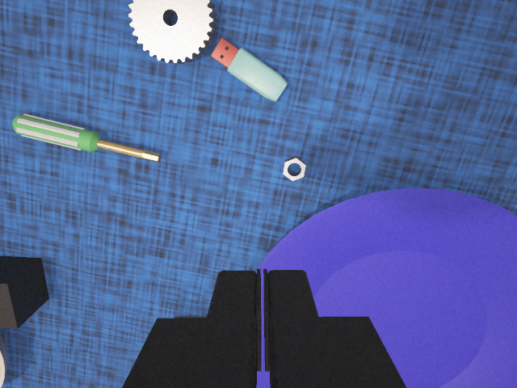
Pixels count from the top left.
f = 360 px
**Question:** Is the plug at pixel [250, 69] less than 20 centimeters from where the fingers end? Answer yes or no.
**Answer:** Yes.

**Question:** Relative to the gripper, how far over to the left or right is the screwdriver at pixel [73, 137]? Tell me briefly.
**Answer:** Just about 11.3 centimeters left.

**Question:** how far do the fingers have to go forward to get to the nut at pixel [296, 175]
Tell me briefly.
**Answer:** The nut at pixel [296, 175]: 11.6 centimeters.

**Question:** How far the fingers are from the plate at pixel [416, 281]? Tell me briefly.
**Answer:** Looks like 16.7 centimeters.

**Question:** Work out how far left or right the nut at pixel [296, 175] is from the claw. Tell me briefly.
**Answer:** About 2.2 centimeters right.

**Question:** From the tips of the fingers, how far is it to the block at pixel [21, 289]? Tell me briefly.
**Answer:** Roughly 20.7 centimeters.

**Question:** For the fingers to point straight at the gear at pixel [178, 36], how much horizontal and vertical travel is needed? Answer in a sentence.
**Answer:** Jog 4.5 centimeters left and 9.6 centimeters up.

